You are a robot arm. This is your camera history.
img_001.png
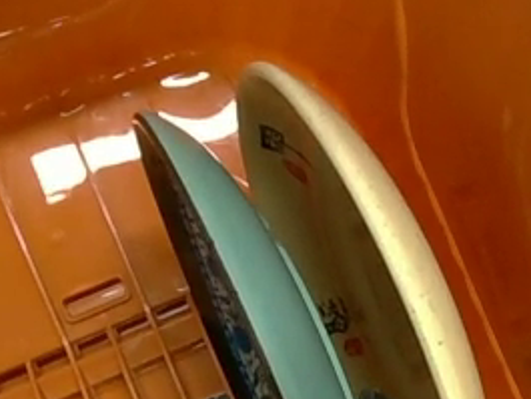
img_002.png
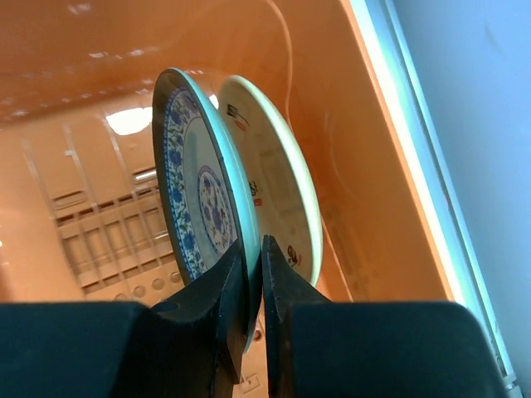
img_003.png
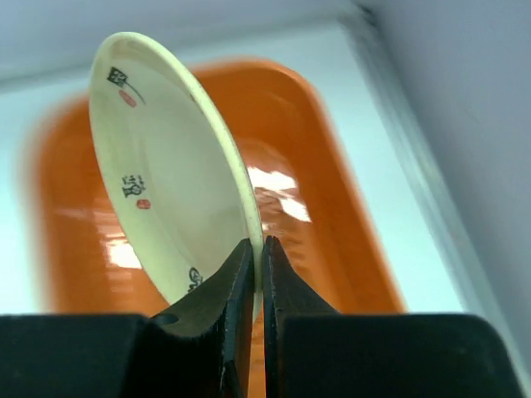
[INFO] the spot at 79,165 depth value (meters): 0.39
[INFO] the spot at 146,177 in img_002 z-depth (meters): 0.27
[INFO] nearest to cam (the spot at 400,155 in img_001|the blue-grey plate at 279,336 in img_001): blue-grey plate at 279,336 in img_001
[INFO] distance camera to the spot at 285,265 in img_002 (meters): 0.11
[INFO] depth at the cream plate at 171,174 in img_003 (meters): 0.22
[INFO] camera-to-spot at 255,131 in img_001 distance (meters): 0.25
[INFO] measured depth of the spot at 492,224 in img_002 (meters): 0.37
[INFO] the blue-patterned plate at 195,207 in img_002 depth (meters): 0.21
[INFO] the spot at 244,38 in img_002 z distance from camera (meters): 0.24
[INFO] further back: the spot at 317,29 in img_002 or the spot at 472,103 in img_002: spot at 472,103 in img_002
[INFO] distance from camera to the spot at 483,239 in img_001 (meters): 0.24
